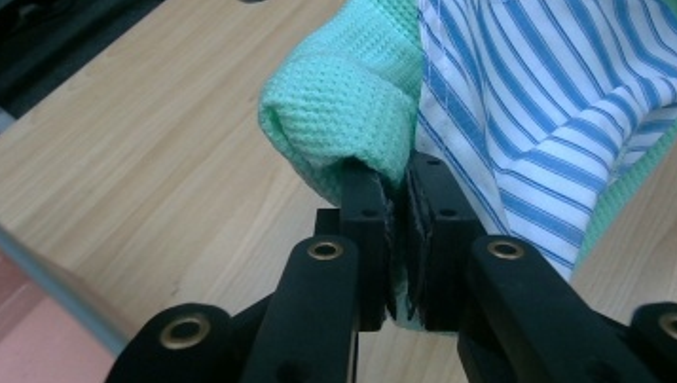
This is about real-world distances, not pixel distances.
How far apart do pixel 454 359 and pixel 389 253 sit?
0.490 ft

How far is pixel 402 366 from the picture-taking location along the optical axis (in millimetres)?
210

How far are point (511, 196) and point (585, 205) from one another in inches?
0.73

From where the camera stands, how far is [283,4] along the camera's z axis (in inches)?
15.45

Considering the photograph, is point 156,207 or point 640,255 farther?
point 156,207

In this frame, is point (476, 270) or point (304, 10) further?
point (304, 10)

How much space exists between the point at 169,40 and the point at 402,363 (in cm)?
35.1

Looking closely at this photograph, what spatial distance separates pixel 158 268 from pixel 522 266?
0.252 metres

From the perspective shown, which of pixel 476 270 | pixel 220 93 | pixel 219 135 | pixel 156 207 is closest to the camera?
pixel 476 270

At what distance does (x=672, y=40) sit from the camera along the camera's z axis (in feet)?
0.445

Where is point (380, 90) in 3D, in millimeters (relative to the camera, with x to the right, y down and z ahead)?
(10, -25, 102)

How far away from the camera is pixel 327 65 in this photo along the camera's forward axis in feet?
0.334

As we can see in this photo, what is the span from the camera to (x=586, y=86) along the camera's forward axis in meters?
0.122

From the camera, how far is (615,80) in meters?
0.124

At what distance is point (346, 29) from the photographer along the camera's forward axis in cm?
11.2

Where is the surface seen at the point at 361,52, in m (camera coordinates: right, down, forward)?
(0.006, -0.037, 0.110)

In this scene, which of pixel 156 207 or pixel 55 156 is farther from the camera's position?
pixel 55 156

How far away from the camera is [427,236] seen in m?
0.078

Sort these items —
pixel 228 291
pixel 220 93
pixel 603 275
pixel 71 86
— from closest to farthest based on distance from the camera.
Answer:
pixel 603 275, pixel 228 291, pixel 220 93, pixel 71 86

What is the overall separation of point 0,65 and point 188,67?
1698 mm

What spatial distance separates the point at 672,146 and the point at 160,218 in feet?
1.108

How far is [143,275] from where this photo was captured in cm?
26.7

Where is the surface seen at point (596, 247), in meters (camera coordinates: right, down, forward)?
(0.145, 0.031, 0.223)
